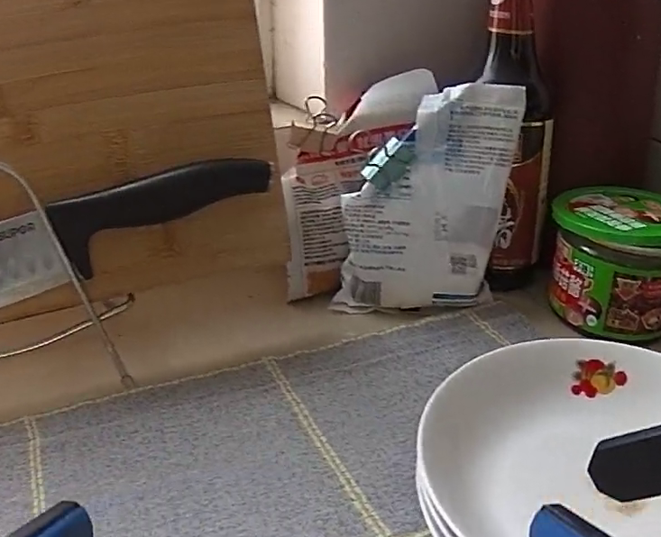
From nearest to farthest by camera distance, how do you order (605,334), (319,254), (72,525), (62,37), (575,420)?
1. (72,525)
2. (575,420)
3. (62,37)
4. (605,334)
5. (319,254)

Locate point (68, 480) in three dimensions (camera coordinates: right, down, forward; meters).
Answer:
(-0.133, 0.105, 0.310)

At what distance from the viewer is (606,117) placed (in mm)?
465

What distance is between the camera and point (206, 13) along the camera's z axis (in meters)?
0.390

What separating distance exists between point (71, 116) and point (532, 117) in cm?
29.0

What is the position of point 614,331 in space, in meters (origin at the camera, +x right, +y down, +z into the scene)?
(0.187, 0.038, 0.415)

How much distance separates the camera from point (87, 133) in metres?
0.367

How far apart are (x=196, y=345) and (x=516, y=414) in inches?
8.17

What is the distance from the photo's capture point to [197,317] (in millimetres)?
455

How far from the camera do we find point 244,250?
0.404 metres

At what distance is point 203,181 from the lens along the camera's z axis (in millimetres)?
370

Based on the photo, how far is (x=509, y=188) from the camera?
0.447 meters

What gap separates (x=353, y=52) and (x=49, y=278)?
27.6 cm

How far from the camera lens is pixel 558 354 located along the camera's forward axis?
0.336 metres

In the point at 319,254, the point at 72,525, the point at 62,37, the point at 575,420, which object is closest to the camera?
the point at 72,525

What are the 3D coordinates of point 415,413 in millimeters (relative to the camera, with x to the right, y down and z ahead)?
(46, 78, 359)

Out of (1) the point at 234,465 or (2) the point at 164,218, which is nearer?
(1) the point at 234,465

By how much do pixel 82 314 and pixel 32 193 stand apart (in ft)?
0.478

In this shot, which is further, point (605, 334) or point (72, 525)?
point (605, 334)

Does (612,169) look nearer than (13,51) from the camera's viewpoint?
No

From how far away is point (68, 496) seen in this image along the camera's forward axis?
0.299m

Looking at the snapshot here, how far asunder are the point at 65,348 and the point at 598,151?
0.404 m

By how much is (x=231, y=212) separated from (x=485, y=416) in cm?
18.8
